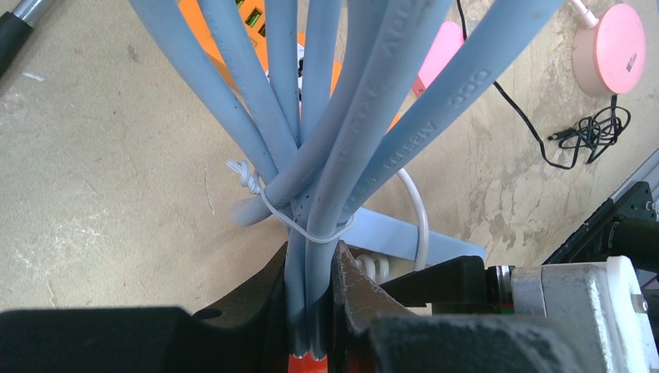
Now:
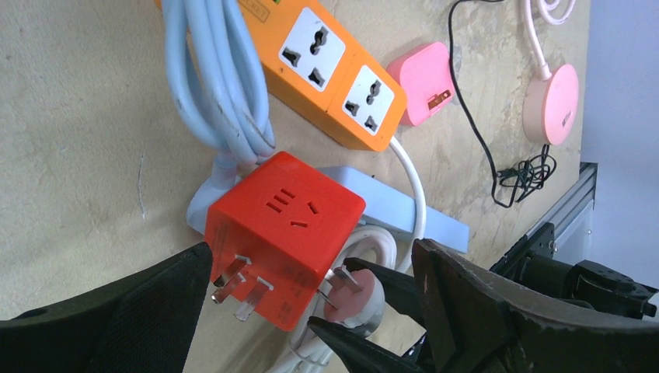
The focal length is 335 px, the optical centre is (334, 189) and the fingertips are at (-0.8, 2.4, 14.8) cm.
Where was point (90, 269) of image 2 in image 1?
[182, 255]
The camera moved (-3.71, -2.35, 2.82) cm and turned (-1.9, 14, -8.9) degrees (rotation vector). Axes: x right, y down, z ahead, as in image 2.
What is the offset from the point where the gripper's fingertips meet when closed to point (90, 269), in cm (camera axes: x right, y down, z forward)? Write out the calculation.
Same point in image 1: (182, 255)
Lens distortion: small
With the camera's turn undone = (182, 255) rotated by (1.9, -14, 8.9) degrees = (60, 218)
Disparity in y = 218 - 269 = -51 px
Pixels from centre = 218 - 189 = 29 px
Depth = (focal length * move down - pixels from centre * move ahead) / disparity = (335 * (-2.35) - 29 * 2.82) / (-51) = (-787.25 - 81.78) / (-51) = -869.03 / (-51) = 17.0 cm
Right of the camera ≈ -12.6 cm
Down from the camera ≈ 4.1 cm
From the fingertips = (right, down, depth) - fingertips = (-12.6, 4.1, 17.0) - (-0.8, 2.4, 14.8) = (-11.8, 1.7, 2.2) cm
Between the fingers? no
